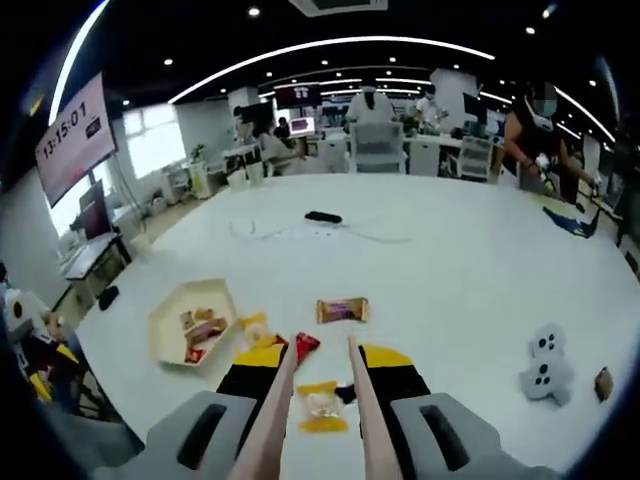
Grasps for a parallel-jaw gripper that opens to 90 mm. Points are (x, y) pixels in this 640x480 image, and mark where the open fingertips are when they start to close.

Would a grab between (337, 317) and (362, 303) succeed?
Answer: No

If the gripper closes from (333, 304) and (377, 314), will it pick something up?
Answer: No

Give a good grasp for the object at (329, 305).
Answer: [[343, 297], [345, 326]]

